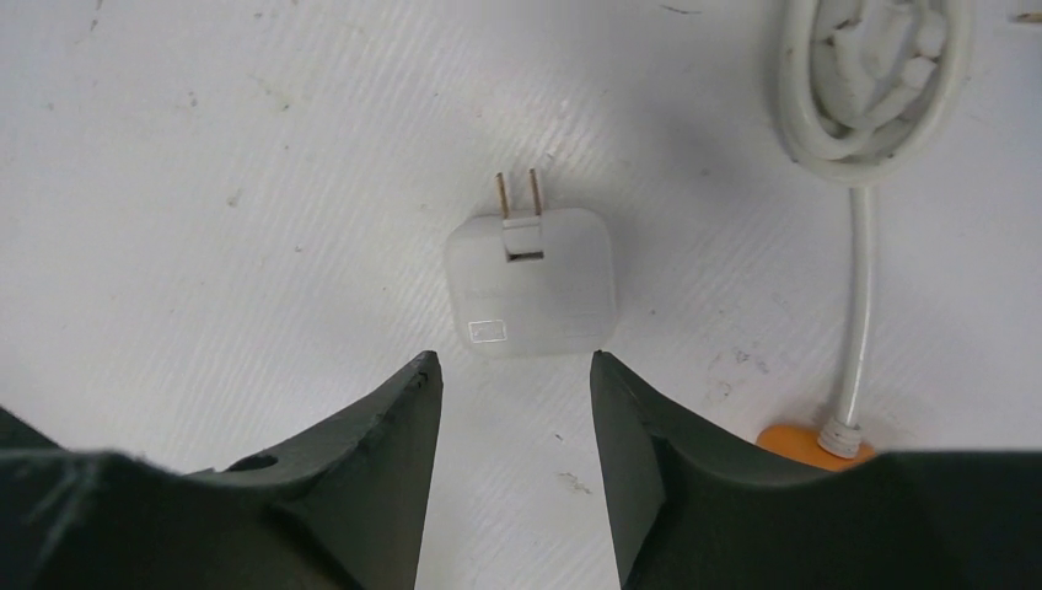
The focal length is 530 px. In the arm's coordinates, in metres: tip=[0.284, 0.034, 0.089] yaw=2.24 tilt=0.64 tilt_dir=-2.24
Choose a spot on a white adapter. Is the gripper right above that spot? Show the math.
White adapter: at (530, 269)
Where the gripper would land: (540, 300)
Offset right in the picture: about -0.004 m
Offset up in the picture: about 0.012 m
Picture right, in the arm's axes = (cos(yaw), sin(yaw)) = (cos(2.24), sin(2.24)) = (-0.620, 0.784)
Picture up, in the arm's axes = (-sin(yaw), cos(yaw)) = (-0.784, -0.620)
Move = offset right * picture right + offset up * picture up = -0.004 * (-0.620, 0.784) + 0.012 * (-0.784, -0.620) = (-0.007, -0.011) m
Target = tip + move = (0.284, 0.034) + (-0.007, -0.011) = (0.277, 0.023) m
Distance to move = sqrt((-0.007)^2 + (-0.011)^2) = 0.013 m
Lined up (within 0.02 m)? 0.013 < 0.02, so yes
